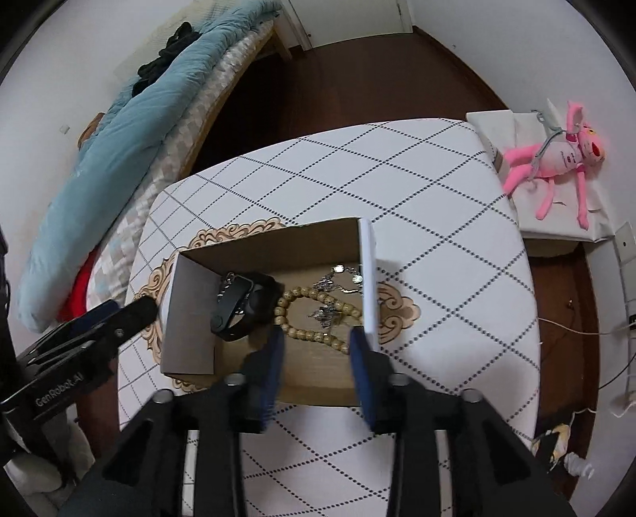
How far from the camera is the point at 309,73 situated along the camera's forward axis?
46.36 inches

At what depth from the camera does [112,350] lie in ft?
0.309

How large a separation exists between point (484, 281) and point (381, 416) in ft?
0.551

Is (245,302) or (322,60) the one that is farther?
(322,60)

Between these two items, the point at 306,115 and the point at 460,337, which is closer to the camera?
the point at 460,337

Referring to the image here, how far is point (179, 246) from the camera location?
1.030 ft

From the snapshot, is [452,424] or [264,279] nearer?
[452,424]

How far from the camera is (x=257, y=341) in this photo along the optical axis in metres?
0.224

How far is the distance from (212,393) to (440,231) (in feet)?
0.698

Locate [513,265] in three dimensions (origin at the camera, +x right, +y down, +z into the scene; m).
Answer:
(0.176, -0.004, 0.166)

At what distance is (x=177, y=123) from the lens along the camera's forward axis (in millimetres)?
496

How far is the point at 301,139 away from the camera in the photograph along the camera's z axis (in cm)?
30.2

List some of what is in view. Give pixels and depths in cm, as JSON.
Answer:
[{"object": "box", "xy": [368, 275], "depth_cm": 14.0}]

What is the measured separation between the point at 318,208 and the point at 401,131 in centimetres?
14.8

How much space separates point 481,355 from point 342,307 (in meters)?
0.127

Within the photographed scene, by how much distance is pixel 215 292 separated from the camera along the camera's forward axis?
0.825ft

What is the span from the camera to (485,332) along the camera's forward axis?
0.161 meters

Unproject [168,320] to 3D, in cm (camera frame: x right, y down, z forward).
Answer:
(-13.0, 4.4, 18.4)
